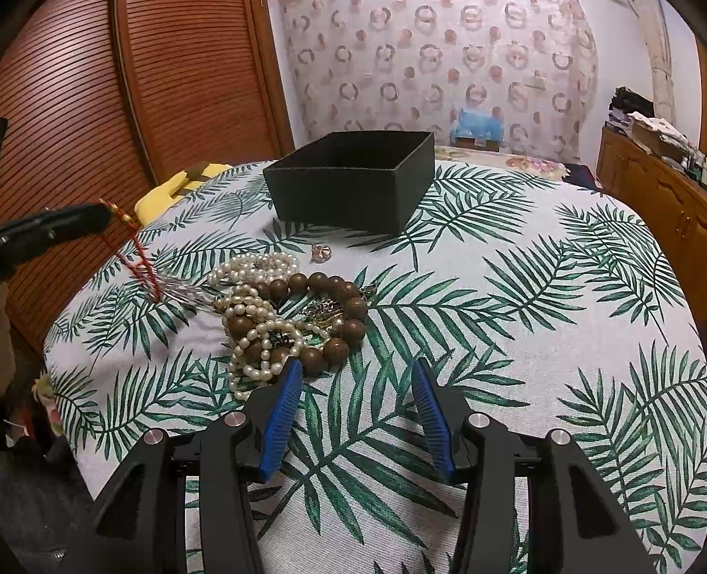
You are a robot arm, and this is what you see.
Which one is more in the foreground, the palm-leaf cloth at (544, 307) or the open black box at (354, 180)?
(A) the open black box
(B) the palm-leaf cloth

(B) the palm-leaf cloth

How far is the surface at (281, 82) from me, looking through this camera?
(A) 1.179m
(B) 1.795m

(B) 1.795m

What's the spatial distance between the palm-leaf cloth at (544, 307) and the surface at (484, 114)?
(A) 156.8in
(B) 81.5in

(B) 81.5in

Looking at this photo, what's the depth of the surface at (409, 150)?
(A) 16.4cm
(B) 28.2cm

(B) 28.2cm

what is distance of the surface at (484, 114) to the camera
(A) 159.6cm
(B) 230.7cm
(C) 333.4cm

(A) 159.6cm

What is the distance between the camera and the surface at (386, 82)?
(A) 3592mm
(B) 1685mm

(B) 1685mm

